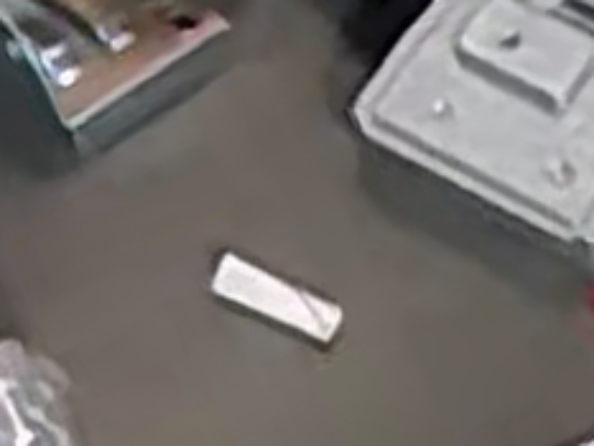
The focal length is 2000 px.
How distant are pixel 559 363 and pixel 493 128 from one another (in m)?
0.039

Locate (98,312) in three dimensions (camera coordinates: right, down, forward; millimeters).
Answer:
(-30, 14, 308)

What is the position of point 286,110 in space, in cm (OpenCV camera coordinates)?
(-0.2, -1.9, 33.7)

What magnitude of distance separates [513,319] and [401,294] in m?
0.018

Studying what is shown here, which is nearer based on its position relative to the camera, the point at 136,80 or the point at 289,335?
the point at 289,335

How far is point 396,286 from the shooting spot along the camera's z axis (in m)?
0.312

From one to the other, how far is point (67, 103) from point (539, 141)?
0.252ft

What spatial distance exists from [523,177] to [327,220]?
0.109 feet

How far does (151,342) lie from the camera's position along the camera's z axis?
0.996 feet

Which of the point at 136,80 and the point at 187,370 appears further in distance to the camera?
the point at 136,80

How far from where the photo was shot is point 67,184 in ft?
1.058

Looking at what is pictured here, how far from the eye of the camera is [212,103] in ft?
1.100

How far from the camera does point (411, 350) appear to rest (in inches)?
11.93

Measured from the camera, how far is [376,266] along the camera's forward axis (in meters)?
0.315

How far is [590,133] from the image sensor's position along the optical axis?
0.310 metres

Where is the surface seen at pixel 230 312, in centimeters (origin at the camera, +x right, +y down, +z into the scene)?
(-1.0, 1.4, 30.6)

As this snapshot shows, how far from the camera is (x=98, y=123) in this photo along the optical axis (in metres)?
0.327

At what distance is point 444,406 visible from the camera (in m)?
0.295

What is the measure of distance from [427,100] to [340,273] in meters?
0.031

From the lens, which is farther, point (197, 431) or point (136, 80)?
point (136, 80)

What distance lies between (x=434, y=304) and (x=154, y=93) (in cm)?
6.2
